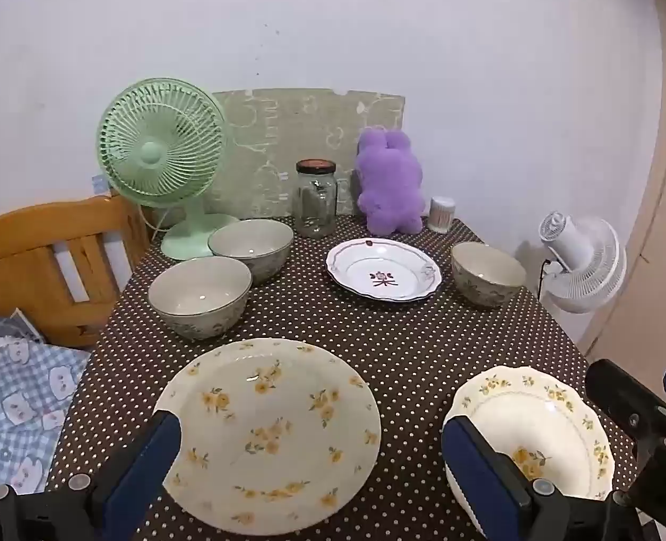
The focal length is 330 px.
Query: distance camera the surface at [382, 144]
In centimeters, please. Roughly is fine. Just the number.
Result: 63
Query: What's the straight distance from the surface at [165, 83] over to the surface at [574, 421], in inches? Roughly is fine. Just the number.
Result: 26
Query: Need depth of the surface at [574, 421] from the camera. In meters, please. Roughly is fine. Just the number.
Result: 0.26
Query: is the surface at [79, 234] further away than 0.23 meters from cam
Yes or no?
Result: Yes
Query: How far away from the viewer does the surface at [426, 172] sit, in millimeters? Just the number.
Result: 719
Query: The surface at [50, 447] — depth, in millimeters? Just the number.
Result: 332
